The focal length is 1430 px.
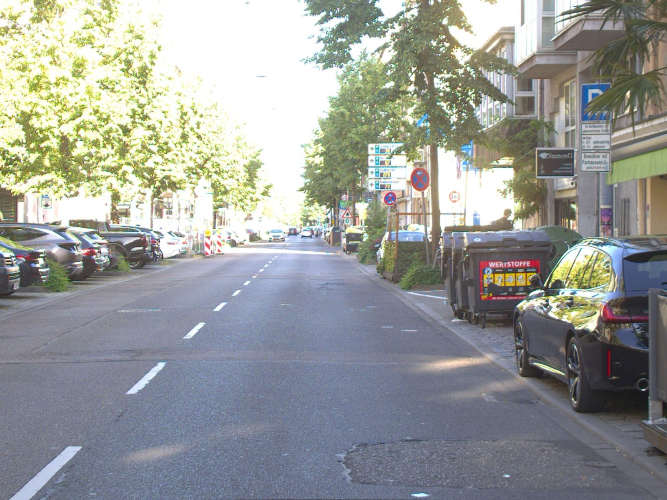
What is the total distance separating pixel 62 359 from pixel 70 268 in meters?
17.9

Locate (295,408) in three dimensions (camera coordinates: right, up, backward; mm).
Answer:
(-324, -1358, -12300)

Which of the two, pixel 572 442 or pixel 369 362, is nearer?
pixel 572 442

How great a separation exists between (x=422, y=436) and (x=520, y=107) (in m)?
32.8

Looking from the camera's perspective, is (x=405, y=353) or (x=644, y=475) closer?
(x=644, y=475)

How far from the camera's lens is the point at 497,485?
885 centimetres

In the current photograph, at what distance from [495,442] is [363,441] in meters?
0.97

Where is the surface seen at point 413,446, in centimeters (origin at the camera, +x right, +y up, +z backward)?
(58, -142, -1044)

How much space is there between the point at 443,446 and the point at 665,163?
10609 millimetres

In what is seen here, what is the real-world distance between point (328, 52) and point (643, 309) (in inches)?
948

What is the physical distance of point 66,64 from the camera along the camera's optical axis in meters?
47.3

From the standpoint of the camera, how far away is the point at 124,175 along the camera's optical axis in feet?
188

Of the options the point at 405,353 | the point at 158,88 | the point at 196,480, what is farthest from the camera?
the point at 158,88

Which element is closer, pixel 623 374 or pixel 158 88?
pixel 623 374

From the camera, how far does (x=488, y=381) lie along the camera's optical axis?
14780mm

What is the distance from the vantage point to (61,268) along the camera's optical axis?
31133 mm

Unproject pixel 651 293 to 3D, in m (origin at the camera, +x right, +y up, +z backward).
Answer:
(2.47, -0.33, -11.11)

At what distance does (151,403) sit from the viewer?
1254cm

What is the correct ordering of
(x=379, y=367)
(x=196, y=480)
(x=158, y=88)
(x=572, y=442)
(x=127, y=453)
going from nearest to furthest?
(x=196, y=480), (x=127, y=453), (x=572, y=442), (x=379, y=367), (x=158, y=88)

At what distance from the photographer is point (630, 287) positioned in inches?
442

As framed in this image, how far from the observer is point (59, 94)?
44.9 metres

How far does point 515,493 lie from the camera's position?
28.1 ft

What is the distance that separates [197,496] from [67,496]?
75 centimetres
